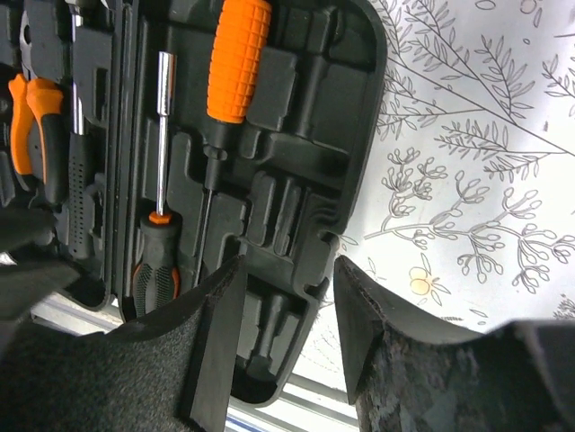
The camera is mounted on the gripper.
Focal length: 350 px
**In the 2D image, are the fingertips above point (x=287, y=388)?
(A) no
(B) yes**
B

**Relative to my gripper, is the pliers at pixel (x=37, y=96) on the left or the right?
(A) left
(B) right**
A

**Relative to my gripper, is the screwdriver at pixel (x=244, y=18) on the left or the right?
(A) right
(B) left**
B

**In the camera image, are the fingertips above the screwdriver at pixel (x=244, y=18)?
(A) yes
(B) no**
B

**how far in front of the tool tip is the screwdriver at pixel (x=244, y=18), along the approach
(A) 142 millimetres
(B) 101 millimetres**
B

